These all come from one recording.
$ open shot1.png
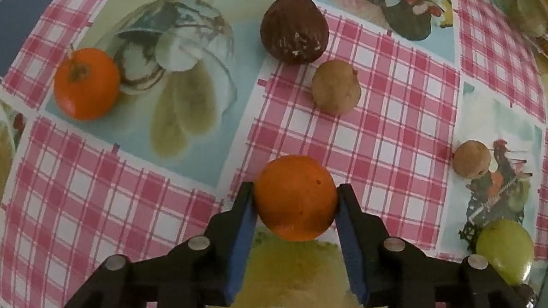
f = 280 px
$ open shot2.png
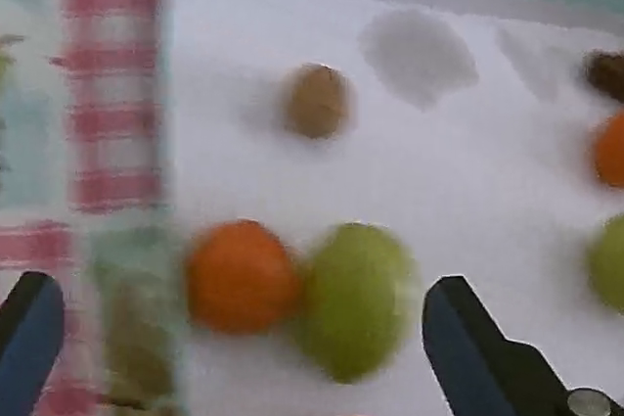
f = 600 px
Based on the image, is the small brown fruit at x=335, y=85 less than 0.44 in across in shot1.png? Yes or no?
no
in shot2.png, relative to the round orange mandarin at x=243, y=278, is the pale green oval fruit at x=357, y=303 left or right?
right
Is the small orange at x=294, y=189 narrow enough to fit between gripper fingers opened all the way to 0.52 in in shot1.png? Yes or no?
no
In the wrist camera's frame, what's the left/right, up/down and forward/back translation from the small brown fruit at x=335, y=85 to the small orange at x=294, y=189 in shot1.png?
left 0.8 in, down 1.6 in, back 1.1 in
